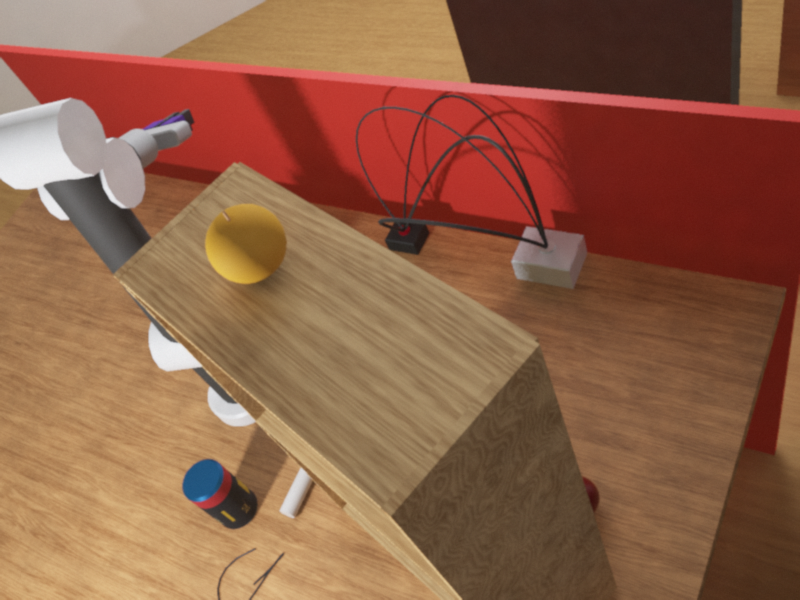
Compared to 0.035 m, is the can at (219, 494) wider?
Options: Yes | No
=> Yes
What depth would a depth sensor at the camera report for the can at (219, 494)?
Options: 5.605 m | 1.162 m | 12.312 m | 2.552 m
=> 1.162 m
